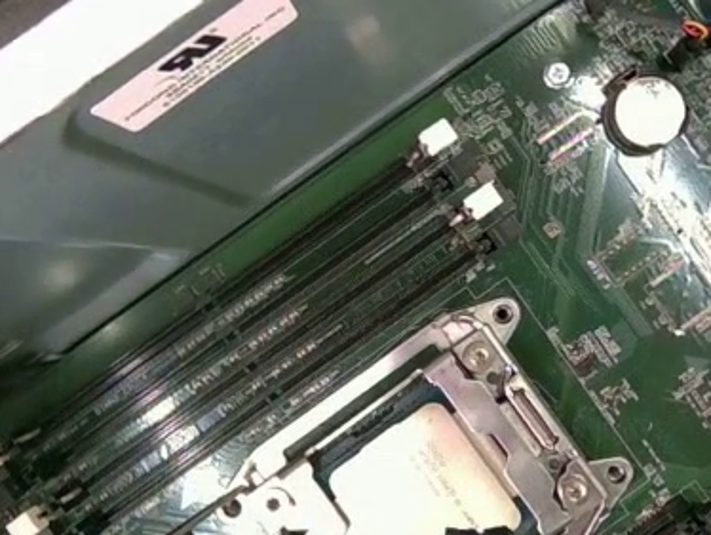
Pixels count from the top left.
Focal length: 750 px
I'd like the distance from the camera to pixel x=651, y=526. Round it.
Answer: 8 inches.
depth from camera for the cpu
Round it.
Answer: 8 inches.
What depth would a depth sensor at the camera report for pixel x=613, y=473? Round it.
Answer: 8 inches.
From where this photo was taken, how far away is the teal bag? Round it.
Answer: I'd need a view that shows the teal bag, and this one doesn't.
